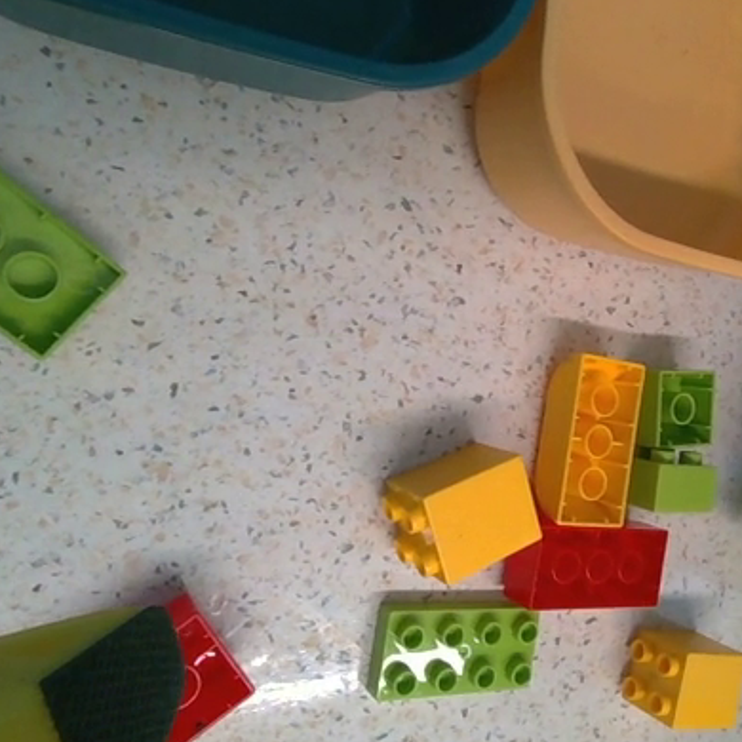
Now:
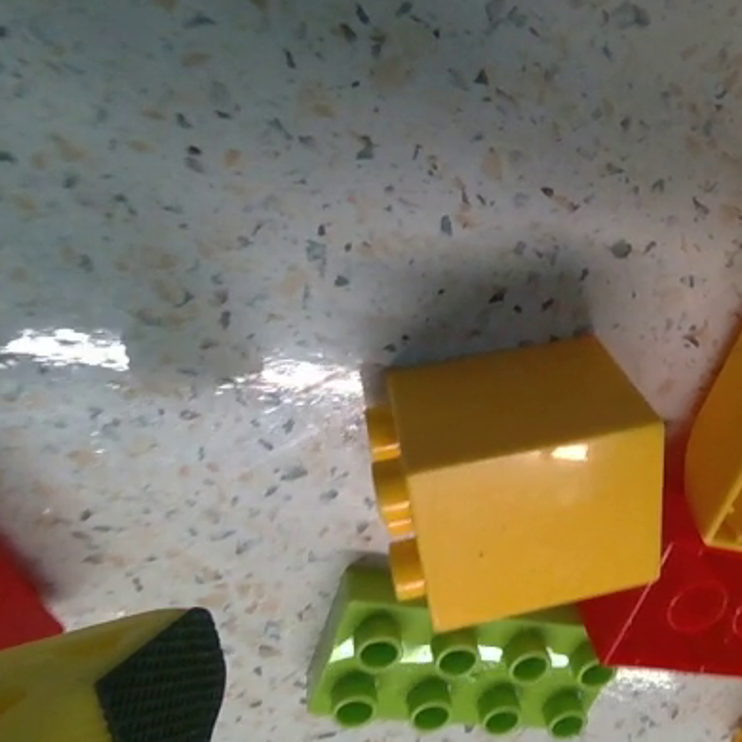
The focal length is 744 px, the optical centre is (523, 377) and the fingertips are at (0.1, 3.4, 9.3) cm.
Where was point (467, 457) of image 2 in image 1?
[445, 486]
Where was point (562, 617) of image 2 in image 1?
[501, 605]
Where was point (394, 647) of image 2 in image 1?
[420, 632]
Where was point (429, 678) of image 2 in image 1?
[438, 661]
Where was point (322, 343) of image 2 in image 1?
[353, 471]
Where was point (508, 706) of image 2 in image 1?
[487, 666]
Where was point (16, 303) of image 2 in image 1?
[215, 478]
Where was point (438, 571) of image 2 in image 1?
[444, 549]
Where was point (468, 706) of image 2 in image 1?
[464, 676]
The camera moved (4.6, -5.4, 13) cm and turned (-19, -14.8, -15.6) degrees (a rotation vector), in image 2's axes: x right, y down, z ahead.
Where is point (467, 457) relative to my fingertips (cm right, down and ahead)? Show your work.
In image 1: (445, 486)
Lens distortion: small
With the camera's turn undone = (445, 486) rotated by (19, 14.8, 15.6) degrees = (645, 240)
Shift in y = 240 - 457 = -217 px
Pixels from centre = 240 - 377 = -137 px
Depth = (focal length × move down - pixels from centre × move ahead) / shift = (744 × (-5.4) - (-137) × 13) / (-217) = (-4017.6 - (-1781)) / (-217) = -2236.6 / (-217) = 10.3 cm
Right of the camera = (x - centre x) × depth / focal length = (467 - 523) × 10.3 / 744 = -0.8 cm
Down from the camera = (y - centre y) × depth / focal length = (457 - 377) × 10.3 / 744 = 1.1 cm
From the fingertips = (right, down, depth) - fingertips = (-0.8, 1.1, 10.3) - (0.1, 3.4, 9.3) = (-0.9, -2.3, 1.0) cm
Is that point where the fingertips would close? no
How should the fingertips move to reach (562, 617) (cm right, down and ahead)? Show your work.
In image 1: (501, 605)
Lens distortion: small
With the camera's turn undone = (501, 605) rotated by (19, 14.8, 15.6) degrees = (666, 367)
Shift in y = 367 - 617 = -250 px
Pixels from centre = 367 - 377 = -10 px
Depth = (focal length × move down - pixels from centre × move ahead) / shift = (744 × (-5.4) - (-10) × 13) / (-250) = (-4017.6 - (-130)) / (-250) = -3887.6 / (-250) = 15.6 cm
Right of the camera = (x - centre x) × depth / focal length = (562 - 523) × 15.6 / 744 = 0.8 cm
Down from the camera = (y - centre y) × depth / focal length = (617 - 377) × 15.6 / 744 = 5.0 cm
From the fingertips = (right, down, depth) - fingertips = (0.8, 5.0, 15.6) - (0.1, 3.4, 9.3) = (0.7, 1.6, 6.3) cm
Is that point where the fingertips would close? no
